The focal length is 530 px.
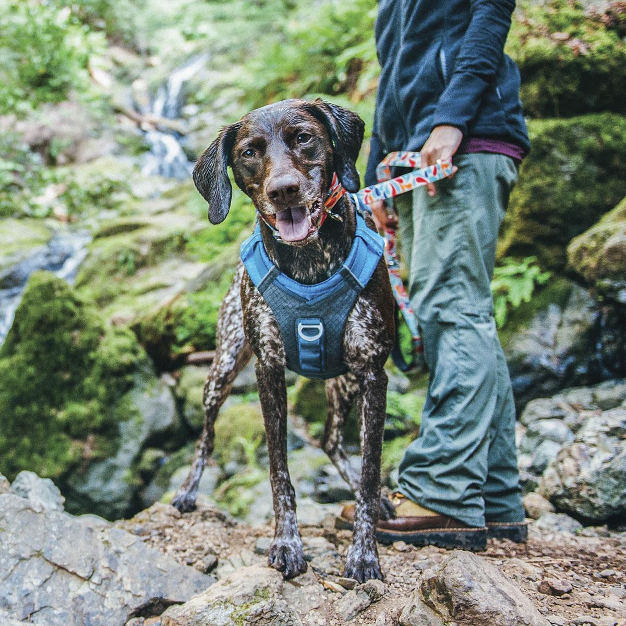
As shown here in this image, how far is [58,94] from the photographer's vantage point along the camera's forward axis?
1426cm

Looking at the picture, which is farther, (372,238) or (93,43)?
(93,43)

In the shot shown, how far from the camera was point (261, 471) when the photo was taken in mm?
5223

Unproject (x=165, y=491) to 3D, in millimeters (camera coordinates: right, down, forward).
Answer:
(-1634, 1974, 5887)

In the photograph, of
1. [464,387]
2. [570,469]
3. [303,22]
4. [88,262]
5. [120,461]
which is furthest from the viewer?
[303,22]

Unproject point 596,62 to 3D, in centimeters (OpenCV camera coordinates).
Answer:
(295, -261, 555)

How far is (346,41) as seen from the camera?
10.2 m

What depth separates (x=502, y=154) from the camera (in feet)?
9.52

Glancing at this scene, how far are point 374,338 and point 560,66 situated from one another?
4.79 meters

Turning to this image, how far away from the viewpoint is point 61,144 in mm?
19078

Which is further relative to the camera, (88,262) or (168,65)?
(168,65)

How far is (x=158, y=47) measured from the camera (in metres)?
26.8

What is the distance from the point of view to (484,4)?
9.21 ft

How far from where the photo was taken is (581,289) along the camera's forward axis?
523 centimetres

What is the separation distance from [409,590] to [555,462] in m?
1.83

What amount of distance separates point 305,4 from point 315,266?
18416 millimetres

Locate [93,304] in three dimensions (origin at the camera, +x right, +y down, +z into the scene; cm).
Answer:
(-278, -11, 673)

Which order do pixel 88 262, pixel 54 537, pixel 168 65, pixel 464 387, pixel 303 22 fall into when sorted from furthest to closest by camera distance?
pixel 168 65, pixel 303 22, pixel 88 262, pixel 464 387, pixel 54 537

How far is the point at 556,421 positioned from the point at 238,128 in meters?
3.59

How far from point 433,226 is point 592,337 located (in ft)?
9.64

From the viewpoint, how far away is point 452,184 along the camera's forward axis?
9.43 feet

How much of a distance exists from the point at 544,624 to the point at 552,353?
3.78 meters

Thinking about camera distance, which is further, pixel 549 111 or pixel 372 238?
pixel 549 111
